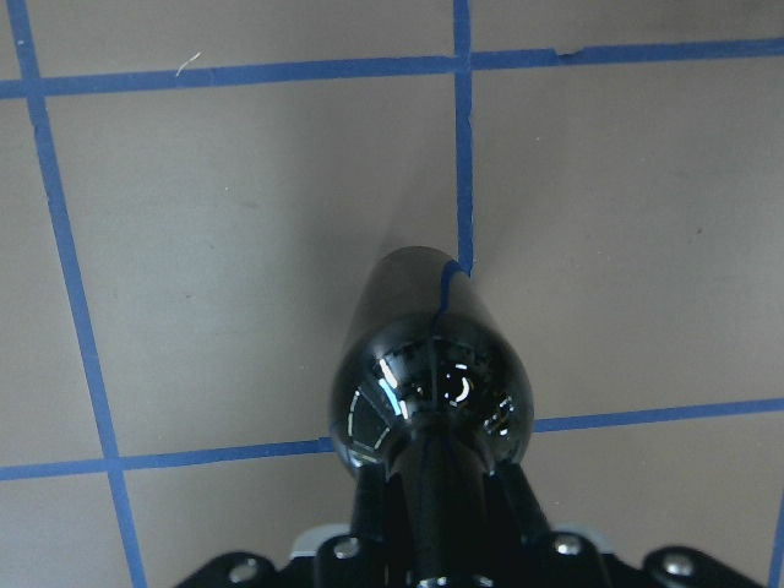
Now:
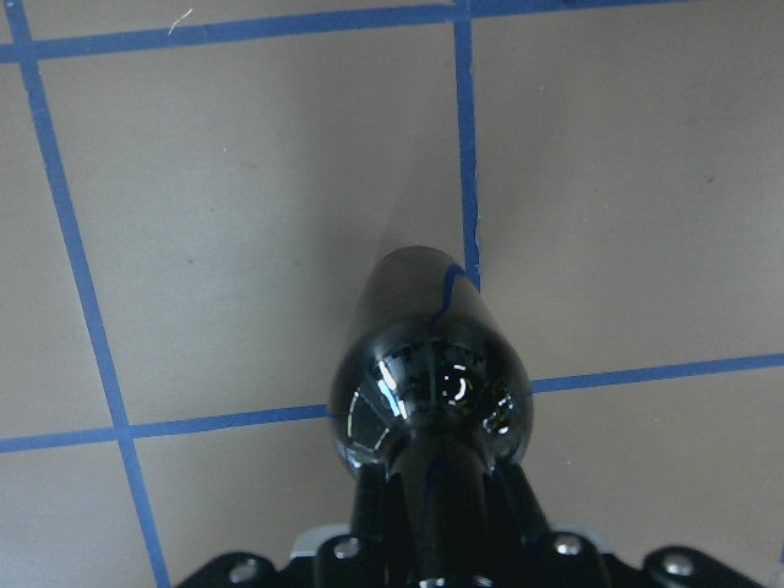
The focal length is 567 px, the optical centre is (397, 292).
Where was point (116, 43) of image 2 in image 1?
[124, 83]
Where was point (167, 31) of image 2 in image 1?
[174, 73]
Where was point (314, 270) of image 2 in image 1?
[310, 307]
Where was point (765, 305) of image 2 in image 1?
[751, 352]
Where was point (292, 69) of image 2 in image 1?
[295, 113]
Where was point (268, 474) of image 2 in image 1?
[258, 509]
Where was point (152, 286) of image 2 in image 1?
[149, 319]
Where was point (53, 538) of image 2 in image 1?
[37, 569]
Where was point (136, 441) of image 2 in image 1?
[126, 473]
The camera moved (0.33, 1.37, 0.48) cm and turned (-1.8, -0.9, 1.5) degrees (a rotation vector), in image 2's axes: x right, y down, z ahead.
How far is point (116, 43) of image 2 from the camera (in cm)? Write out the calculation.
Same point in image 1: (124, 83)
Lens distortion: small
Corrected for the turn = (124, 83) rotated by (1.8, 0.9, -1.5) degrees = (126, 71)
Disparity in y = 71 - 43 = 28 px
Pixels from centre = 71 - 292 = -221 px
Depth = (focal length * move down - pixels from centre * move ahead) / disparity = (567 * 1.37 - (-221) * 0.48) / 28 = (776.79 - (-106.08)) / 28 = 882.87 / 28 = 31.5 cm
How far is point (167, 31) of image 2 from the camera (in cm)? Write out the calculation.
Same point in image 1: (174, 73)
Lens distortion: small
Corrected for the turn = (174, 73) rotated by (1.8, 0.9, -1.5) degrees = (176, 60)
Disparity in y = 60 - 31 = 29 px
Pixels from centre = 60 - 292 = -232 px
Depth = (focal length * move down - pixels from centre * move ahead) / disparity = (567 * 1.37 - (-232) * 0.48) / 29 = (776.79 - (-111.36)) / 29 = 888.15 / 29 = 30.6 cm
